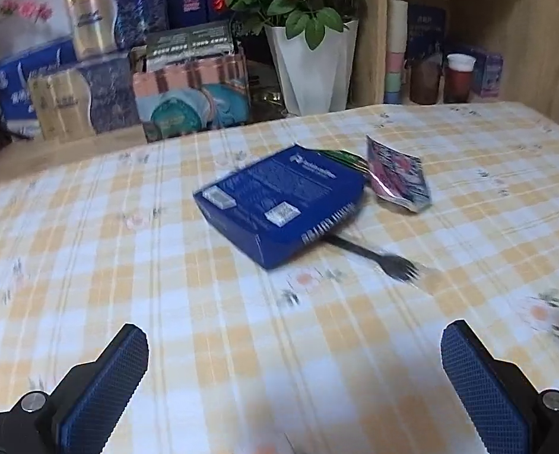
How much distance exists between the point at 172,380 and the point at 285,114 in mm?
566

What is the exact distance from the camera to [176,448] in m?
0.213

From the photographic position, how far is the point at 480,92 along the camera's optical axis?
0.776 metres

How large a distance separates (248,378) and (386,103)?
2.033 feet

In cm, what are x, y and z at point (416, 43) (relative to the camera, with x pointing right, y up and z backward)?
(36.8, 49.5, -84.7)

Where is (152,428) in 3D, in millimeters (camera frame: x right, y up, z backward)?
(-93, -146, -224)

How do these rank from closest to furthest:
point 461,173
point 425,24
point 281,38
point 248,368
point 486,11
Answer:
point 248,368, point 461,173, point 281,38, point 486,11, point 425,24

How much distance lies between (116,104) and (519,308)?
78.1 centimetres

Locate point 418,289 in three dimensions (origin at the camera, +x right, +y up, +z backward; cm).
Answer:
(12.6, -5.7, -31.3)

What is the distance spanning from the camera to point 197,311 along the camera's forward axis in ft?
1.017

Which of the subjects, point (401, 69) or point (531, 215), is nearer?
point (531, 215)

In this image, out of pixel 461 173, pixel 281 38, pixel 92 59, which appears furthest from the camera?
pixel 92 59

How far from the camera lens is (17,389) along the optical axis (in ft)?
0.784

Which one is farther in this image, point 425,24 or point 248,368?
point 425,24

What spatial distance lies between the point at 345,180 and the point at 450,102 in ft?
1.726

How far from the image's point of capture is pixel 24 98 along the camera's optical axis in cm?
71.2

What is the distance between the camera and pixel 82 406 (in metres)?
0.069

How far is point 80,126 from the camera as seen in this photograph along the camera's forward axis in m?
0.703

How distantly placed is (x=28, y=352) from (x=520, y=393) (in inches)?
14.50

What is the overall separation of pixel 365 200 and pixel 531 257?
0.206 m

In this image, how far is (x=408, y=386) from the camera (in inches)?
9.47

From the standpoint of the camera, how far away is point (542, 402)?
60mm

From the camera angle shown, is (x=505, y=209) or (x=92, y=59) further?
(x=92, y=59)
